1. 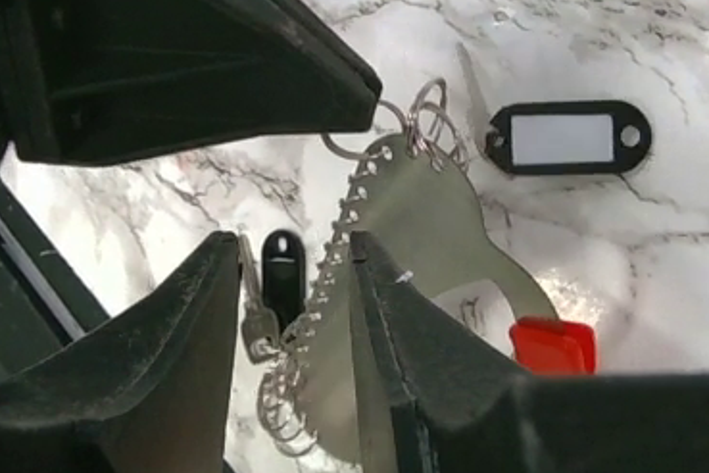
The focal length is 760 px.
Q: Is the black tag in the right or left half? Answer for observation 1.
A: right
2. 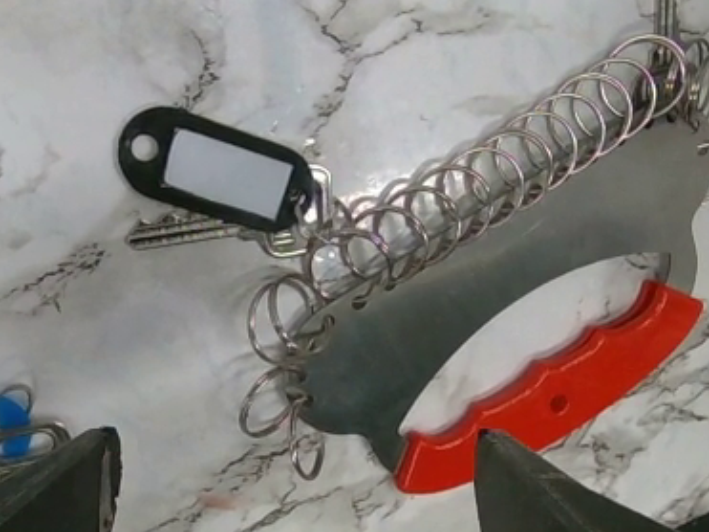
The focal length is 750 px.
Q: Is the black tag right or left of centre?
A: left
